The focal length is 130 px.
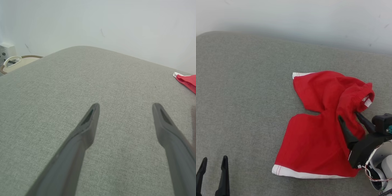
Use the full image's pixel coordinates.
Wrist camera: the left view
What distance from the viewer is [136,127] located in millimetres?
194

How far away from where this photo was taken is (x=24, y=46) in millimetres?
803

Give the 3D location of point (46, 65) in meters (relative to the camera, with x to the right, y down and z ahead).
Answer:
(-0.120, -0.075, 0.334)

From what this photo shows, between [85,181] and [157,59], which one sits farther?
[157,59]

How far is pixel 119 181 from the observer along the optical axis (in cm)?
14.8

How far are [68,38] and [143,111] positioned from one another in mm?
599

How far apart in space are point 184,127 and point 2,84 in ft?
1.088

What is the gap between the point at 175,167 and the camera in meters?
0.059

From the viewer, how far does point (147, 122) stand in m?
0.199

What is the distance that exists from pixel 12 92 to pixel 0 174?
13.8 cm

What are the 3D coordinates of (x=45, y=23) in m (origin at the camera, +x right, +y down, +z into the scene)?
(-0.256, -0.361, 0.682)

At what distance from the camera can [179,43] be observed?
1.599 ft

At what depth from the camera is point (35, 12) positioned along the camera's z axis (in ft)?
2.197

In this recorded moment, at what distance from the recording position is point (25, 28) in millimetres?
742

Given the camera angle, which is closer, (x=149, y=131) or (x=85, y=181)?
(x=85, y=181)

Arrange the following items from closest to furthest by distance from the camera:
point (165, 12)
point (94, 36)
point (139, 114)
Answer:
point (139, 114), point (165, 12), point (94, 36)

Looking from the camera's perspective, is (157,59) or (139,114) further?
(157,59)

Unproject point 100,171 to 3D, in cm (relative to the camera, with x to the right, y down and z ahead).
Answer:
(0.3, 8.5, 15.7)

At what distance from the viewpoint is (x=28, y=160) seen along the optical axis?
17.1 cm

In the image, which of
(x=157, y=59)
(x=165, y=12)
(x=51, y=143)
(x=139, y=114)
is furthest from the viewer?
(x=157, y=59)

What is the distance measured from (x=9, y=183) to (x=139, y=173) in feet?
0.463

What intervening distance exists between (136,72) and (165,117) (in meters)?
0.254

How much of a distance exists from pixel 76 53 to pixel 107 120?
0.908ft
